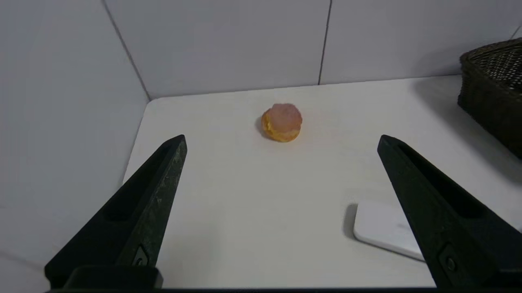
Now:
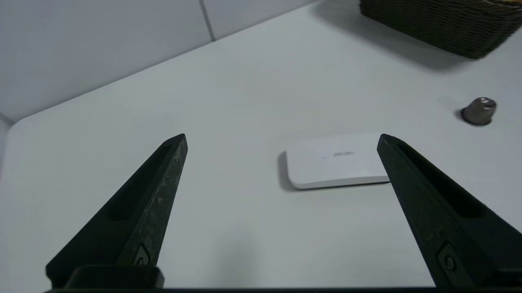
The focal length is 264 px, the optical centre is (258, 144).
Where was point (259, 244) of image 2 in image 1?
[314, 268]
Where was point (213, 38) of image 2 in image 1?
[319, 82]
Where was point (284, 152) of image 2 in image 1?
[355, 204]
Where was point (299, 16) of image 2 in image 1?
[399, 86]
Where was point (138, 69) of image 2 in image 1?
[251, 88]
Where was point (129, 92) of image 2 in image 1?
[239, 104]
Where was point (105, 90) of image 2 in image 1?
[221, 96]
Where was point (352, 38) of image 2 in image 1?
[442, 125]
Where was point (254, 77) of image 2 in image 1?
[344, 129]
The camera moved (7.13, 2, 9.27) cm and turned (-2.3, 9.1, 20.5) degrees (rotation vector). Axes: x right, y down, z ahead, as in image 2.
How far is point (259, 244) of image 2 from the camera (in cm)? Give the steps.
Match in image 1: (314, 268)
Lens distortion: small
Without the rotation = (314, 268) rotated by (2.3, -9.1, -20.5) degrees = (307, 233)
Disparity in x = 307 − 259 = 48 px
Pixels from centre = 307 − 258 = 49 px
Depth = (focal length × move right − pixels from centre × move ahead) / disparity = (264 × 7.13 − 49 × 9.27) / 48 = (1882.32 − 454.23) / 48 = 1428.09 / 48 = 29.8 cm
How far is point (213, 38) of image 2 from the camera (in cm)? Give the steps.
Match in image 1: (319, 82)
Lens distortion: small
Without the rotation = (319, 82) rotated by (2.3, -9.1, -20.5) degrees = (250, 62)
Disparity in x = 250 − 213 = 37 px
Pixels from centre = 250 − 258 = -8 px
Depth = (focal length × move right − pixels from centre × move ahead) / disparity = (264 × 7.13 − (-8) × 9.27) / 37 = (1882.32 − (-74.16)) / 37 = 1956.48 / 37 = 52.9 cm
